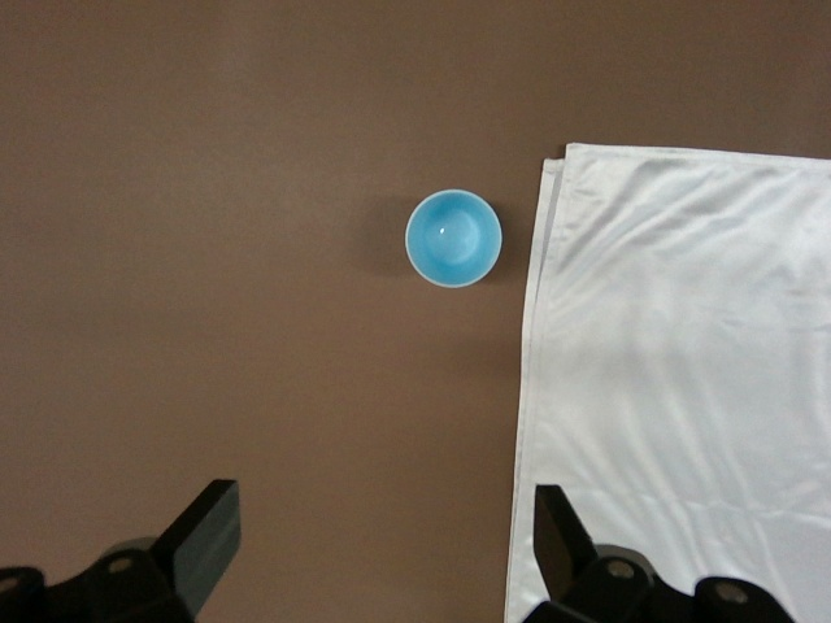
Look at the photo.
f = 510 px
### If the gripper moved right, as seen from its wrist camera, would that carry it toward the blue cup?
yes

### Suppose two grippers wait at opposite side edges of the image. Which one, right or left, has the longer reach to the cloth at column 677, row 399?
left

